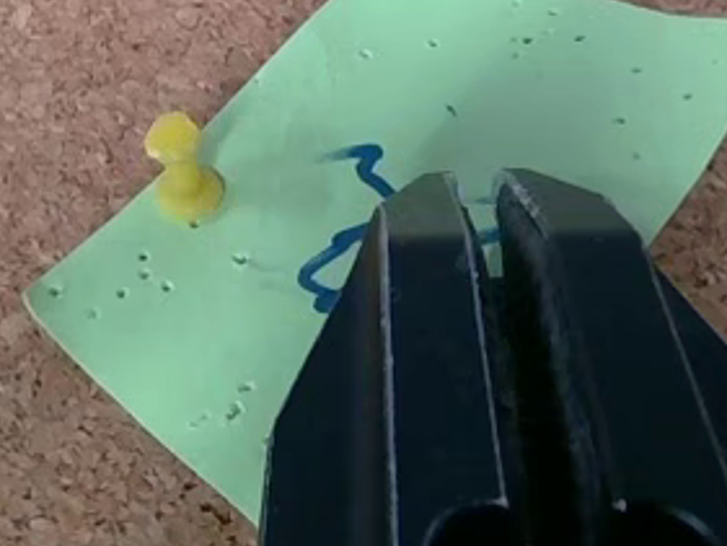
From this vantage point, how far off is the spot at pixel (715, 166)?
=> 11.8 cm
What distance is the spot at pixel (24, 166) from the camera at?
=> 12.0 cm
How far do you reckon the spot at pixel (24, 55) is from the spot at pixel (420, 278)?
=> 7.5 cm
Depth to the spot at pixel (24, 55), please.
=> 12.7 cm
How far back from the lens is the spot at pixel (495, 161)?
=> 11.7 cm
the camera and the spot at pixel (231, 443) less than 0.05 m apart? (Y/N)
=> N
